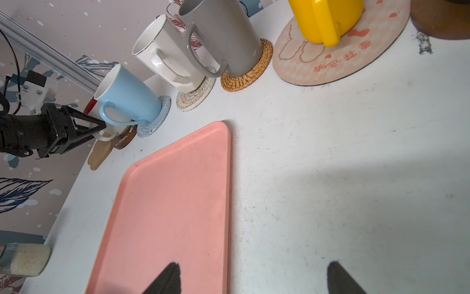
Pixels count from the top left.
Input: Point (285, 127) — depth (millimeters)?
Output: 255 mm
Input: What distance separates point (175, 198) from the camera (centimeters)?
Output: 32.0 cm
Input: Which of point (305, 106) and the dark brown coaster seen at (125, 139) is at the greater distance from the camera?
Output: The dark brown coaster seen at (125, 139)
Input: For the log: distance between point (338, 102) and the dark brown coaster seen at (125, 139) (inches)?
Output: 19.1 in
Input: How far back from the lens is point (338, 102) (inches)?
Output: 8.8 in
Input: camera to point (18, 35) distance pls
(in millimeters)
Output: 646 mm
